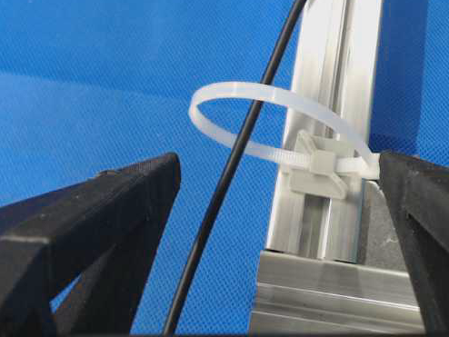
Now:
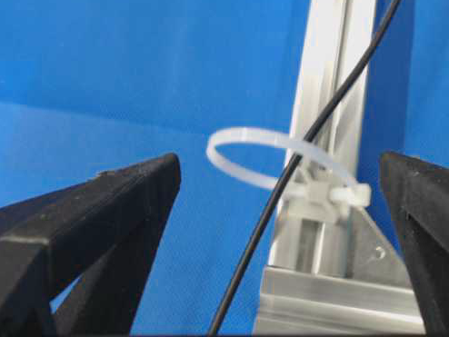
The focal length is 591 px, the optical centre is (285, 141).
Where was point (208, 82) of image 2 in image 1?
[196, 40]
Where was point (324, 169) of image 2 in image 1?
[331, 133]
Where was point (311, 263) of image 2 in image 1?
[316, 247]
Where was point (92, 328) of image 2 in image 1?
on the gripper
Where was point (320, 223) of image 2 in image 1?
[326, 199]
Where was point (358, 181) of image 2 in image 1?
[371, 149]
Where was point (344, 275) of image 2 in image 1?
[356, 260]
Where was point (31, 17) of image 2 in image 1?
out of view
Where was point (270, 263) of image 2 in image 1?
[268, 247]
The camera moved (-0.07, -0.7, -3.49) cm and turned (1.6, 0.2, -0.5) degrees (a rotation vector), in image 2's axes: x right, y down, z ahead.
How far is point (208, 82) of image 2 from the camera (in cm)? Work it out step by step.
Match in image 1: (196, 40)
Lens distortion: small
With the camera's turn undone = (196, 40) rotated by (-1.6, -0.2, 0.5) degrees = (195, 56)
Shift in y = 56 - 82 = -26 px
Pixels from centre = 56 - 141 = -85 px
Depth = (focal length * move down - pixels from centre * move ahead) / shift = (591 * (-0.7) - (-85) * (-3.49)) / (-26) = (-413.7 - 296.65) / (-26) = -710.35 / (-26) = 27.3 cm
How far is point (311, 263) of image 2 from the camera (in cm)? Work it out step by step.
Match in image 1: (316, 247)
Lens distortion: small
With the camera's turn undone = (316, 247) rotated by (-1.6, -0.2, 0.5) degrees = (313, 264)
Shift in x = 313 - 311 = 2 px, too small to triangulate
Depth: about 22.6 cm
